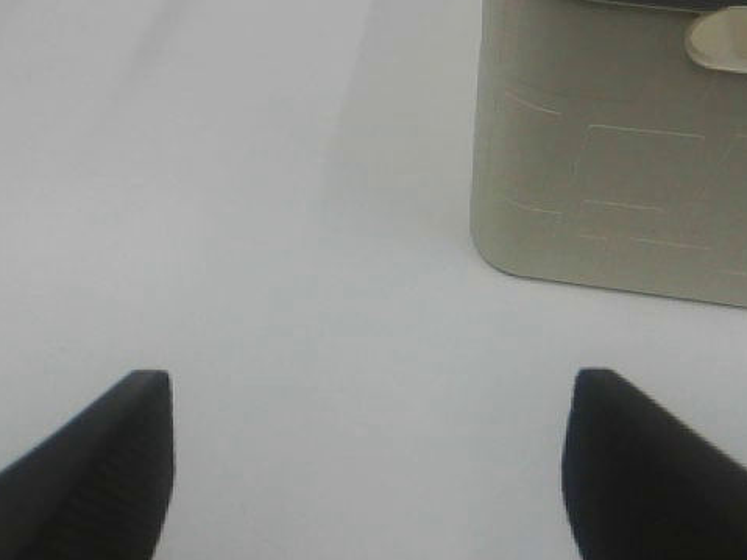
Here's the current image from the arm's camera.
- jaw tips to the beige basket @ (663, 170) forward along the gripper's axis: 223 millimetres
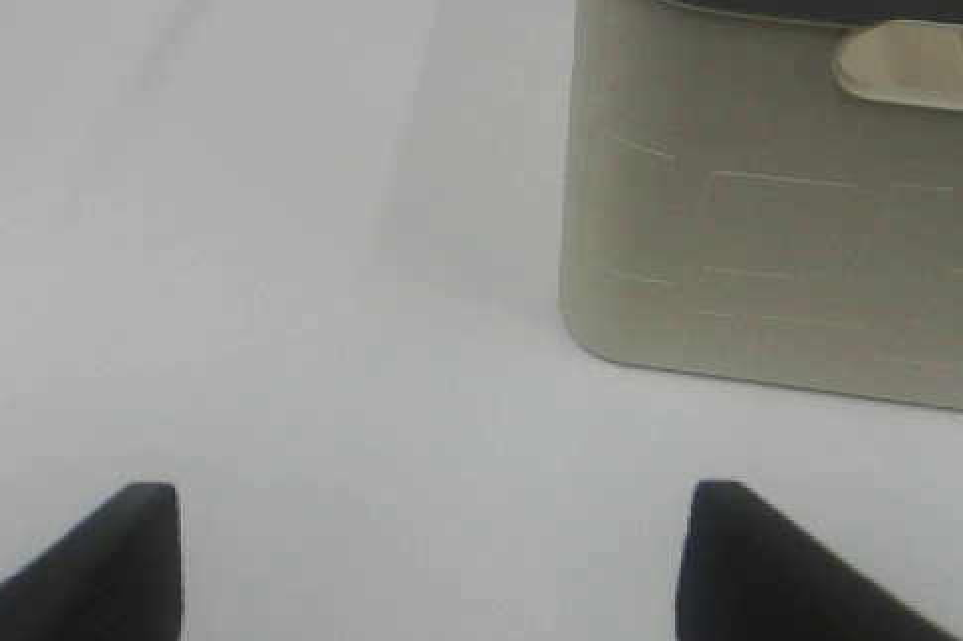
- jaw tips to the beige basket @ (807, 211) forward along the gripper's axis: 218 millimetres
